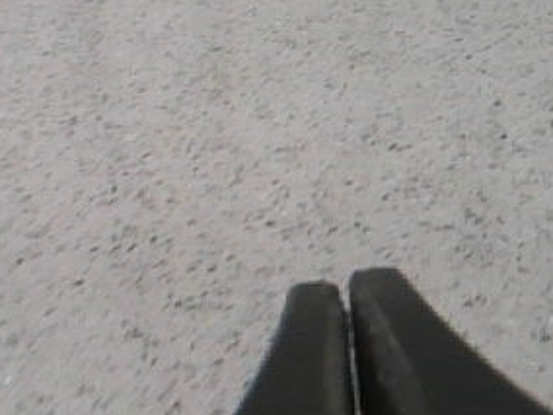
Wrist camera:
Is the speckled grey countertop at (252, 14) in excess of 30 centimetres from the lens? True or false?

True

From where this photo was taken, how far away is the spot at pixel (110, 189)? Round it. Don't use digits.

Twenty-eight centimetres

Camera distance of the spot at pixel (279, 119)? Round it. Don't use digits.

Thirty centimetres

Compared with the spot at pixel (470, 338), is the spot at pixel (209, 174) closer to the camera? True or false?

False

